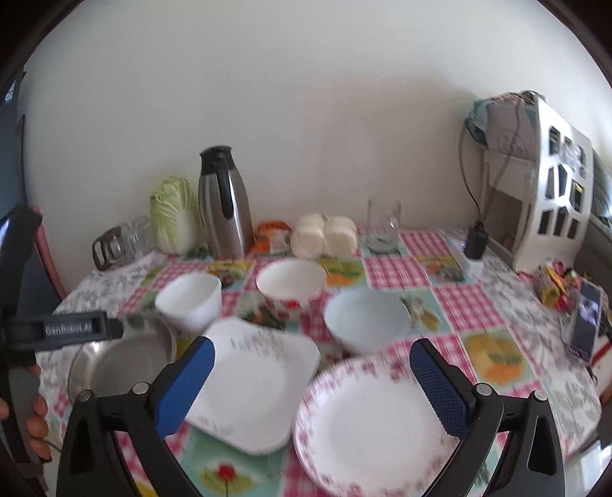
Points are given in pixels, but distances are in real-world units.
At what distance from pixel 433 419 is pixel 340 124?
0.679m

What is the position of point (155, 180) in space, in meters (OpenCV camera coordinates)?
(-0.526, -0.304, 0.633)

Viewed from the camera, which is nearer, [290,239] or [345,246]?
[345,246]

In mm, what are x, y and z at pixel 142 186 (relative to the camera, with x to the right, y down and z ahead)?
(-595, -294, 642)

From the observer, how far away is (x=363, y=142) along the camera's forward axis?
0.584 meters

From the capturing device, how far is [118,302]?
1.363ft

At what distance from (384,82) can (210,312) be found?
0.715 metres

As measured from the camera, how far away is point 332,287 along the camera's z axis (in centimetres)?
43.5

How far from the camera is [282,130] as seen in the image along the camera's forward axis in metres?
0.571

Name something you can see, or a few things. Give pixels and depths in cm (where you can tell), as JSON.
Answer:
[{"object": "plain white wall", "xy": [306, 96], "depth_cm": 51.8}, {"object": "table", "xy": [478, 306], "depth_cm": 35.5}, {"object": "white cabinet", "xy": [555, 199]}]

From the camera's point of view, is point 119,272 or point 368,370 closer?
point 368,370

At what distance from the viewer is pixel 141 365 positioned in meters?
0.279

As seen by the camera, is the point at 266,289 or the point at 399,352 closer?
the point at 399,352

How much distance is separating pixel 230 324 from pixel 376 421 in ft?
0.780

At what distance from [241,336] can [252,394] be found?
0.093 meters

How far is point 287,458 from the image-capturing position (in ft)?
0.608

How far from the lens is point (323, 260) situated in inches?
20.56

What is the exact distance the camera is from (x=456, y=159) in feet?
1.900
